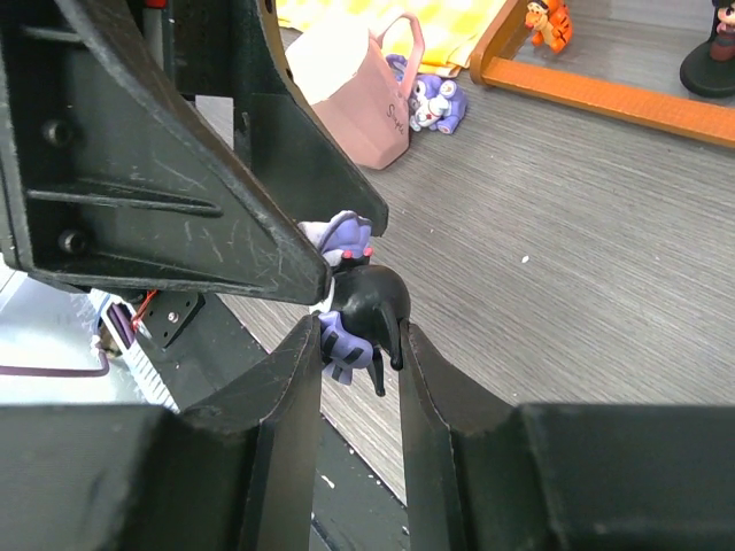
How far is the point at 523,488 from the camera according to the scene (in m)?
0.034

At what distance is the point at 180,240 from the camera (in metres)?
0.127

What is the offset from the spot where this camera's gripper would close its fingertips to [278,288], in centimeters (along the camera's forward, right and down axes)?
(-2.2, -2.3, -1.4)

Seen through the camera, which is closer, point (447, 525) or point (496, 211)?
point (447, 525)

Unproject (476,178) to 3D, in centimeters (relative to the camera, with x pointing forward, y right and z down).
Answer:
(36.6, 8.7, -7.9)

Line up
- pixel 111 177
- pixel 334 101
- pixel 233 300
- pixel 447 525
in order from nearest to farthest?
pixel 447 525 → pixel 111 177 → pixel 334 101 → pixel 233 300

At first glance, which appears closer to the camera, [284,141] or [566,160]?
[284,141]

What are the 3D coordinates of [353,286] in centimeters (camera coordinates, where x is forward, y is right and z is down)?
(14.0, -0.5, 0.4)

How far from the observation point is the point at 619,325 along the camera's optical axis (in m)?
0.283

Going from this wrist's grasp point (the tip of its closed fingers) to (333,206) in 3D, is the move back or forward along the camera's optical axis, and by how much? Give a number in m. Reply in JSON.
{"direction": "forward", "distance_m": 0.053}

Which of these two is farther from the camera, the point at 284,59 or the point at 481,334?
the point at 481,334

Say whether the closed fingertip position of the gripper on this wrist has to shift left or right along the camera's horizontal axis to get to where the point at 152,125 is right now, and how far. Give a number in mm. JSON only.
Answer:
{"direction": "left", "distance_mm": 54}

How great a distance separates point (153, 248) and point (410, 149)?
0.314m

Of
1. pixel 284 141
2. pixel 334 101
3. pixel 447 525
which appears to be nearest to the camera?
pixel 447 525

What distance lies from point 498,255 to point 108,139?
0.274 metres

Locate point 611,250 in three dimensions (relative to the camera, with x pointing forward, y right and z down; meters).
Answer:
(0.300, 0.162, -0.016)

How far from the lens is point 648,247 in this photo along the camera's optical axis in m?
0.290

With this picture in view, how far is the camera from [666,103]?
0.290 m

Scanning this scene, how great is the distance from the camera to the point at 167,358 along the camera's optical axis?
0.463 meters

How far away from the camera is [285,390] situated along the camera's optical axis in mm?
84

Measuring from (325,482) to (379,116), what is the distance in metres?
0.285

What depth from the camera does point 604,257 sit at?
0.301 metres

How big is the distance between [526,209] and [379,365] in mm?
238

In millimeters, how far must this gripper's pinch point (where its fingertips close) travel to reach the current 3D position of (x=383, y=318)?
17

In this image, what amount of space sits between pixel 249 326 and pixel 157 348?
0.403 ft

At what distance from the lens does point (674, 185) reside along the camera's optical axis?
0.295 m

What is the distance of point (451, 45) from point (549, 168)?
157 millimetres
